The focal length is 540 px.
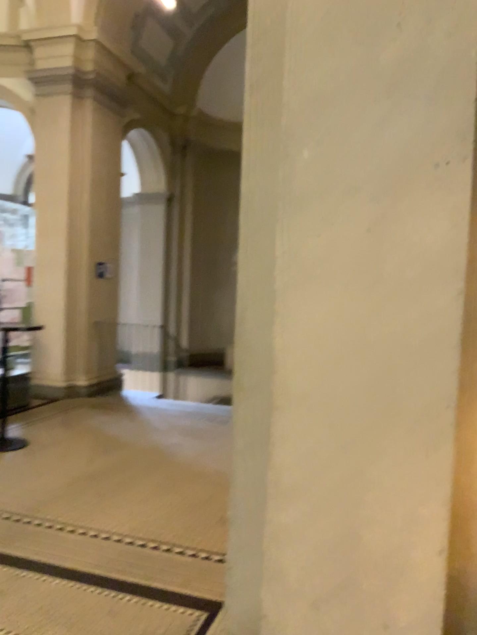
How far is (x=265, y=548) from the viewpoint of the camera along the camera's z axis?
168cm

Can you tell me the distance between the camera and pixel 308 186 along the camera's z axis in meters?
1.60

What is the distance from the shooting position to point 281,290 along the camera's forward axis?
1648mm

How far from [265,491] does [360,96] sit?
1232mm

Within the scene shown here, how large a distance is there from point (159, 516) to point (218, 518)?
392mm

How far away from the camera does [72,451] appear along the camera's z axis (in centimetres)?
478

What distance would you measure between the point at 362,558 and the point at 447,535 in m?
0.29

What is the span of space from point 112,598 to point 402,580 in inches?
64.3

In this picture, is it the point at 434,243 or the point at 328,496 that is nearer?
the point at 434,243

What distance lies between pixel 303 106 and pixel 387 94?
0.24 metres

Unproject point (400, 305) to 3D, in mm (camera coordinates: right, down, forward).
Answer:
(459, -30, 1534)

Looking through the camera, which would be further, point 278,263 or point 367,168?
point 278,263

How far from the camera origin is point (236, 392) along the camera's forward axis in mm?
1901

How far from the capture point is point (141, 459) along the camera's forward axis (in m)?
4.66

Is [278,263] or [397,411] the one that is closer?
[397,411]

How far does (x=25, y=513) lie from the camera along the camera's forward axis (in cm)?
348

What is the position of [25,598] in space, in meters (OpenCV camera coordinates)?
(-1.03, 1.35, 2.56)

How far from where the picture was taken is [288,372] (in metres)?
1.64

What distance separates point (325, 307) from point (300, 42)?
80 centimetres

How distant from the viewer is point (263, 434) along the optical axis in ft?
6.00

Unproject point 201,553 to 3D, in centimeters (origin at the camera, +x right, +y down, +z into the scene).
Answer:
(-22, 135, 304)
